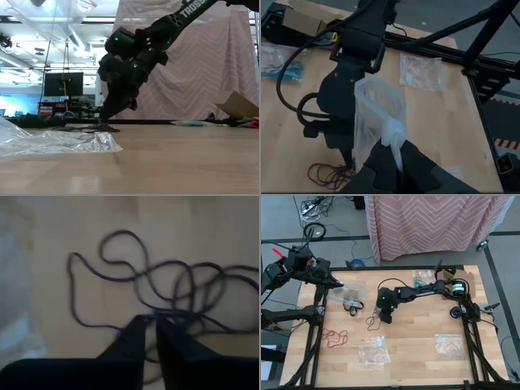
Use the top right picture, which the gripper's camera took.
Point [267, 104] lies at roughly 20.3 in from the camera.
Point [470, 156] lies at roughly 23.6 in from the camera.
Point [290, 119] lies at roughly 20.1 in from the camera.
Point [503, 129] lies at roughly 70.1 in from the camera.
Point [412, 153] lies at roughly 3.3 in from the camera.
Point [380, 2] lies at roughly 14.8 in from the camera.
